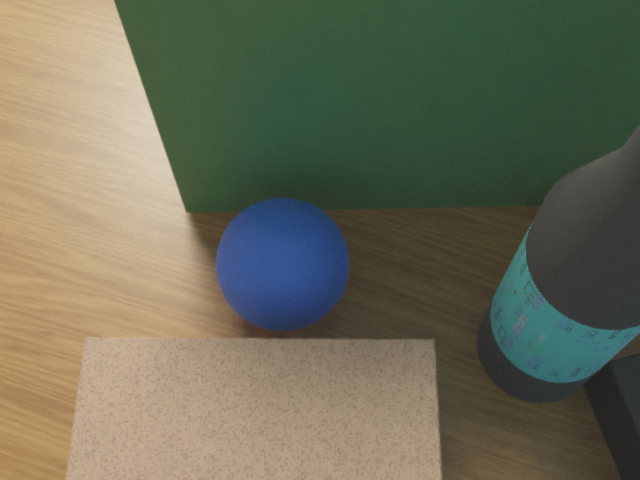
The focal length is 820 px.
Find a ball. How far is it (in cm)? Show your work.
Pixel: (282, 264)
Edges: (216, 264), (348, 264)
Size in pixels = 348 - 216 = 132 px
True size ≈ 6.4 cm
Depth = focal length * true size / size in pixels = 820 * 6.4 / 132 = 39.8 cm
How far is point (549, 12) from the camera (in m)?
0.314
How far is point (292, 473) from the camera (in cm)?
33.6
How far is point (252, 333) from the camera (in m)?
0.431
